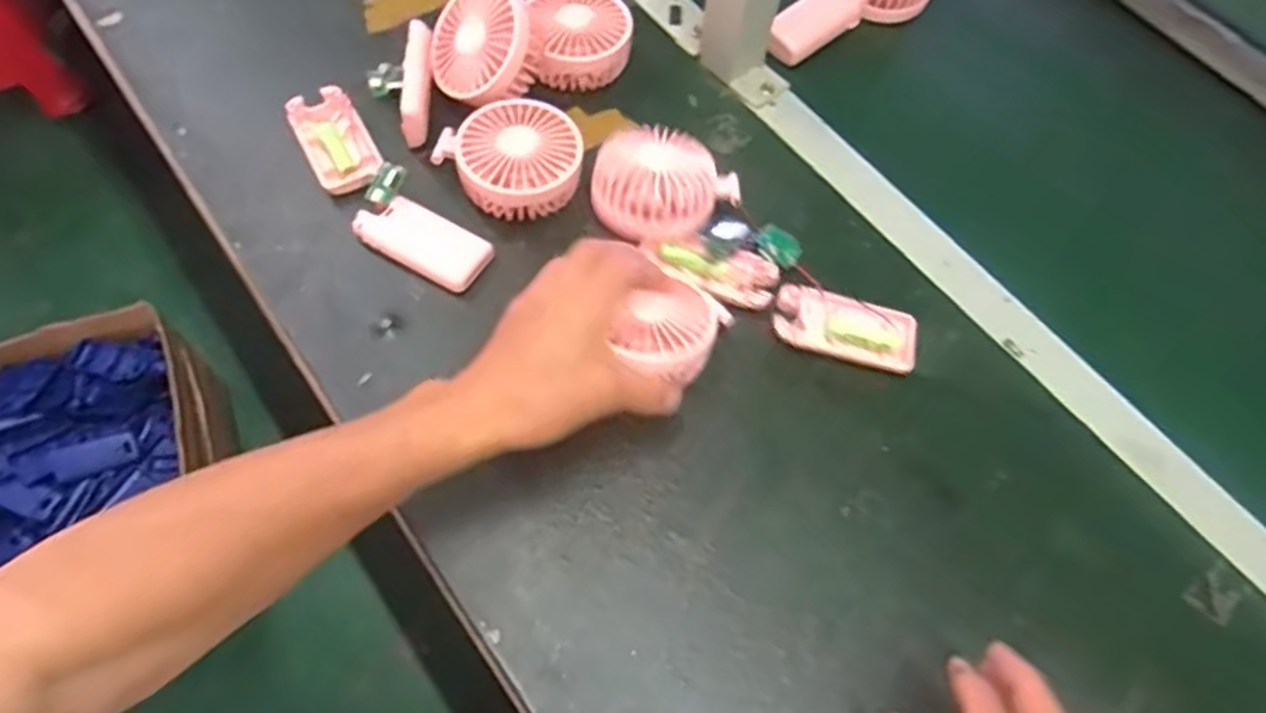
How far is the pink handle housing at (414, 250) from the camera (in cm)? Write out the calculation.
Endpoints: (358, 211), (478, 276)
Real size: about 9.4 cm
Size in the image = sqrt((478 - 358)^2 + (276 - 211)^2) = 136 px
Focal length: about 790 px
Depth = focal length * real size / size in the image = 790 * 9.4 / 136 = 54.6 cm
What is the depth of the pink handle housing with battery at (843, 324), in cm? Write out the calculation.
Endpoints: (773, 309), (916, 348)
Real size: about 10.2 cm
Size in the image = sqrt((916 - 773)^2 + (348 - 309)^2) = 148 px
Depth = focal length * real size / size in the image = 790 * 10.2 / 148 = 54.4 cm
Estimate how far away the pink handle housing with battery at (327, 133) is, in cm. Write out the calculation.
Endpoints: (298, 95), (350, 192)
Real size: about 8.2 cm
Size in the image = sqrt((350 - 298)^2 + (192 - 95)^2) = 110 px
Depth = focal length * real size / size in the image = 790 * 8.2 / 110 = 58.9 cm
